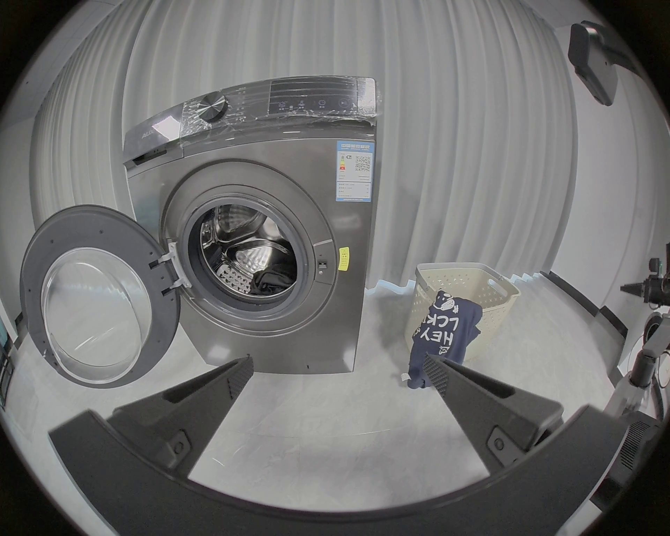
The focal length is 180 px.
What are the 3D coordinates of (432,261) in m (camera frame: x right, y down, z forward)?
(0.594, -0.037, 1.020)

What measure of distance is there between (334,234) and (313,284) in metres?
0.133

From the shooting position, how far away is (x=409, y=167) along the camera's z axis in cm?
80.7

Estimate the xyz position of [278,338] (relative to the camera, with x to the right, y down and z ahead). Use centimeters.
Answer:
(-16.6, 21.0, 49.7)

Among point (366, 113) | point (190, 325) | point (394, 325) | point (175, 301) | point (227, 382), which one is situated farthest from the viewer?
point (394, 325)

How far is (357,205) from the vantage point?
0.332 m

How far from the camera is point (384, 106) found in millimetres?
621

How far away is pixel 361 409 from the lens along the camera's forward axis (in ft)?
1.634

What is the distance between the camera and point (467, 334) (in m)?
0.423

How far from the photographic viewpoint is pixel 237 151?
270mm

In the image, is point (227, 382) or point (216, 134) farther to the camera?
point (216, 134)

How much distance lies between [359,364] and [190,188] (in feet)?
2.531

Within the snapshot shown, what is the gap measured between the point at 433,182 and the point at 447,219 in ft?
0.706

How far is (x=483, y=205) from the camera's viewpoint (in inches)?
34.89

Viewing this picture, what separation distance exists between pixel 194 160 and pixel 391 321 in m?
0.952

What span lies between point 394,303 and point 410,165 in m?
0.749

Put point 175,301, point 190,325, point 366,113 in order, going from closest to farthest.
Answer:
1. point 366,113
2. point 175,301
3. point 190,325

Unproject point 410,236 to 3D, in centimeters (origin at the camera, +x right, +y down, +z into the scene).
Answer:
(41.9, -17.3, 95.1)

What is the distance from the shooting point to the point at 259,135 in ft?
0.851

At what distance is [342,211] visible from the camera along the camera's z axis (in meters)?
0.337

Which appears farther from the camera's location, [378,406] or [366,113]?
[378,406]

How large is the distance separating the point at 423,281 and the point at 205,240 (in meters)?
0.825

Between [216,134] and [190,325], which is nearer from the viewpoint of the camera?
[216,134]
